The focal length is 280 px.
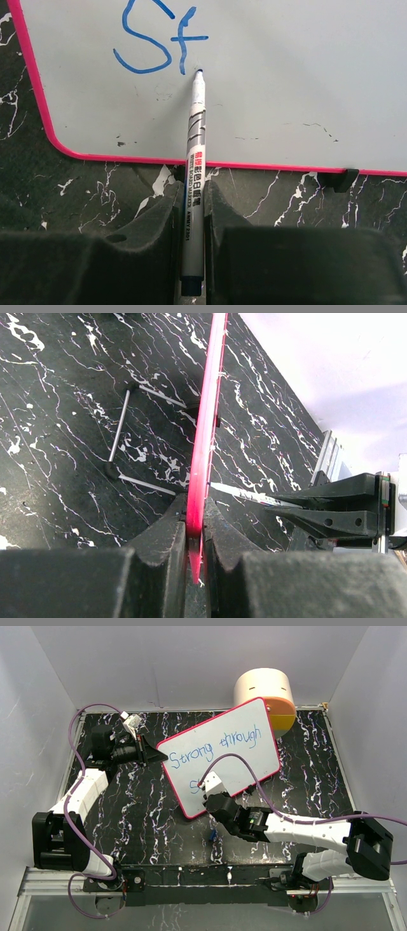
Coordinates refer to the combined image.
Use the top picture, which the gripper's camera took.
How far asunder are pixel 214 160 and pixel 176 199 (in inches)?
5.02

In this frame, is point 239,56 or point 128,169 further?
point 128,169

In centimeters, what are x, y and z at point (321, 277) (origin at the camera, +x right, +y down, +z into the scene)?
(1.3, 1.4, 3.1)

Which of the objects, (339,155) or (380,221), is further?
(380,221)

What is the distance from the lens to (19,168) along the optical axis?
0.764 ft

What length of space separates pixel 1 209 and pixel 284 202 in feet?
0.832

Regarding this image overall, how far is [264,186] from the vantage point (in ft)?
0.908

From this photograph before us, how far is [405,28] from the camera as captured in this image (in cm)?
17.0

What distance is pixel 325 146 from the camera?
24.0 centimetres

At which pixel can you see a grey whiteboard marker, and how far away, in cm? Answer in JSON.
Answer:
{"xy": [195, 149], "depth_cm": 14.3}

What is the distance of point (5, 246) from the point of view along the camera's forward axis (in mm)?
34

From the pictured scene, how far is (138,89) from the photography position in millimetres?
187

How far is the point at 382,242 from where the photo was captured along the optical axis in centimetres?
3.4

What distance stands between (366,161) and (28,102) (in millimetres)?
312

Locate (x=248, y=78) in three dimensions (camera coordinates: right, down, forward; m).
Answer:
(0.031, -0.050, 0.187)

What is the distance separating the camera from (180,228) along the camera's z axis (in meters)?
0.108

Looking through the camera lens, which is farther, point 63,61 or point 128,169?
point 128,169

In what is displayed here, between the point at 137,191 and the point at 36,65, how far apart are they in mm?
127
